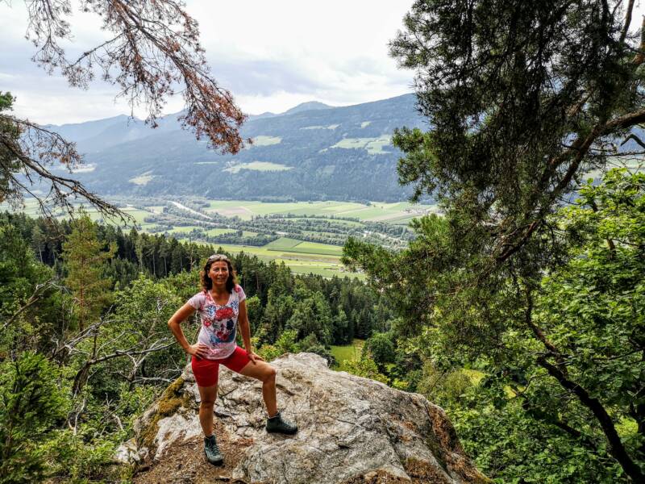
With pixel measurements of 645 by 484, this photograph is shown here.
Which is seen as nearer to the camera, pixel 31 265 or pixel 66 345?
pixel 66 345

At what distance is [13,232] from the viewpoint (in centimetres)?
539

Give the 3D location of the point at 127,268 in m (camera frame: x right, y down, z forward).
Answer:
(-31.38, 4.22, 57.84)

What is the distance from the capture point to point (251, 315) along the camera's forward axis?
5591cm

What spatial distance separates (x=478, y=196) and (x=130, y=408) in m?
10.4

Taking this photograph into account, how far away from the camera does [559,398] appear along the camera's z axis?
229 inches

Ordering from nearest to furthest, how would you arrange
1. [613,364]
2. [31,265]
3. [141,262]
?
1. [613,364]
2. [31,265]
3. [141,262]

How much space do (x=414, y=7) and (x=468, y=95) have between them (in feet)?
3.58

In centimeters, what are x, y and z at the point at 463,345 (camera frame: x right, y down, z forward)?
(221, 162, 562)

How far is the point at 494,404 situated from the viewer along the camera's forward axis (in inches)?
281

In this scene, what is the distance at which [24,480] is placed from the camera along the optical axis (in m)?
2.81

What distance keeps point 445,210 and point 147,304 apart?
15.4 metres

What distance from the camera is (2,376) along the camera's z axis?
4.19m

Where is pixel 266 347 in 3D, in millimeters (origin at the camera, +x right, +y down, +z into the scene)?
(-3747, 7036, 24000)

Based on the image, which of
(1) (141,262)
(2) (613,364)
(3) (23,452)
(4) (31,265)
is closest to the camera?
(3) (23,452)

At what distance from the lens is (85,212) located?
17.0 ft

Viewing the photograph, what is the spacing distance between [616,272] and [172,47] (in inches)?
282

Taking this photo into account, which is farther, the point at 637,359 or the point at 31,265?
the point at 31,265

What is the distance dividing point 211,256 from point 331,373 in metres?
2.71

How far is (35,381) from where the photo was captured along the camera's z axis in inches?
119

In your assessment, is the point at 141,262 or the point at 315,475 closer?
the point at 315,475

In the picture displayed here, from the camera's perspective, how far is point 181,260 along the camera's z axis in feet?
213

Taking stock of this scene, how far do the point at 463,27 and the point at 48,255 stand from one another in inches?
3205
